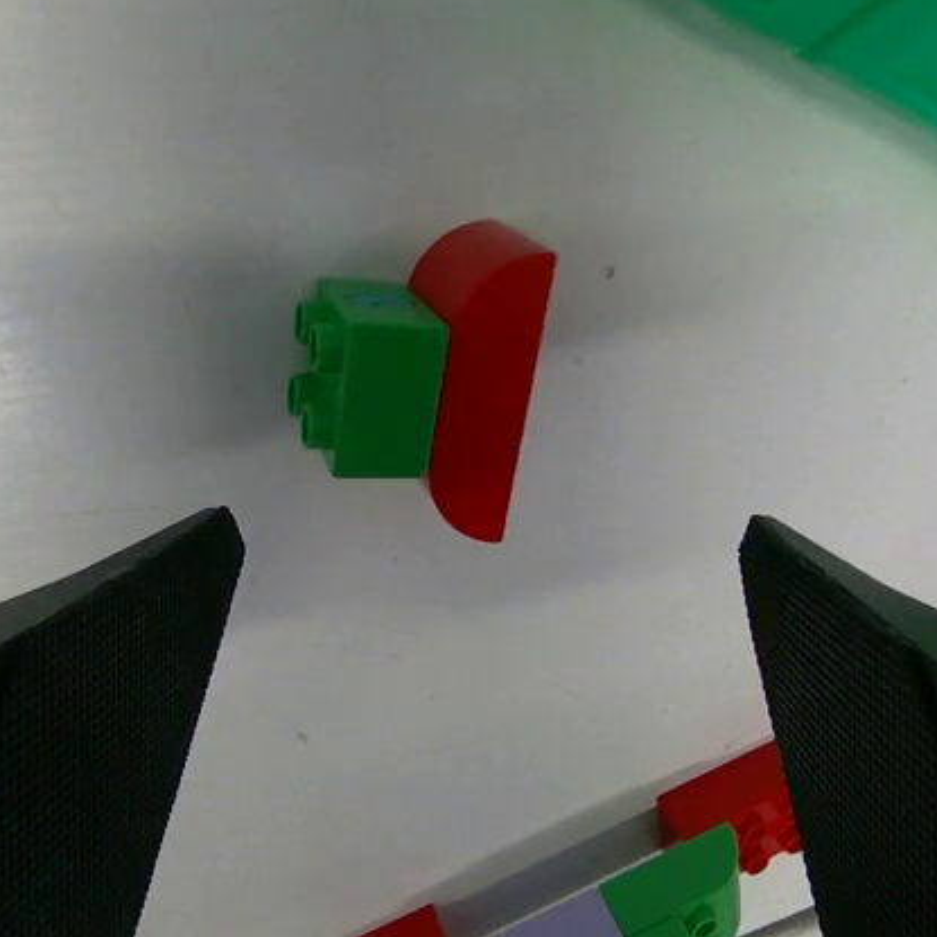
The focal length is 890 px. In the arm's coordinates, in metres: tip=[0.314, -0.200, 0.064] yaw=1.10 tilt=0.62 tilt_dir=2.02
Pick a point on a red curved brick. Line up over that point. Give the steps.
Red curved brick: pixel (491, 382)
Spot straight below the gripper: (434, 459)
Offset right in the image ≈ 0.012 m
Offset up in the image ≈ 0.014 m
Image right, in the arm's axes = (cos(yaw), sin(yaw)) = (cos(1.10), sin(1.10)) = (0.454, 0.891)
Image up, in the arm's axes = (-sin(yaw), cos(yaw)) = (-0.891, 0.454)
Move = offset right × image right + offset up × image up = 0.012 × (0.454, 0.891) + 0.014 × (-0.891, 0.454) = (-0.007, 0.017) m
New position = tip + move = (0.314, -0.200) + (-0.007, 0.017) = (0.307, -0.183) m
Length of the move = √((-0.007)² + 0.017²) = 0.018 m
Lined up before moving (within 0.02 m)? 0.018 < 0.02, so yes
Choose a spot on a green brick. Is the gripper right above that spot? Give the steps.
Green brick: pixel (366, 375)
Spot straight below the gripper: (434, 459)
Offset right in the image ≈ -0.013 m
Offset up in the image ≈ 0.019 m
Image right, in the arm's axes = (cos(yaw), sin(yaw)) = (cos(1.10), sin(1.10)) = (0.454, 0.891)
Image up, in the arm's axes = (-sin(yaw), cos(yaw)) = (-0.891, 0.454)
Move = offset right × image right + offset up × image up = -0.013 × (0.454, 0.891) + 0.019 × (-0.891, 0.454) = (-0.023, -0.003) m
New position = tip + move = (0.314, -0.200) + (-0.023, -0.003) = (0.291, -0.203) m
Length of the move = √((-0.023)² + (-0.003)²) = 0.023 m
Lined up (within 0.02 m)? 0.023 ≥ 0.02, so no
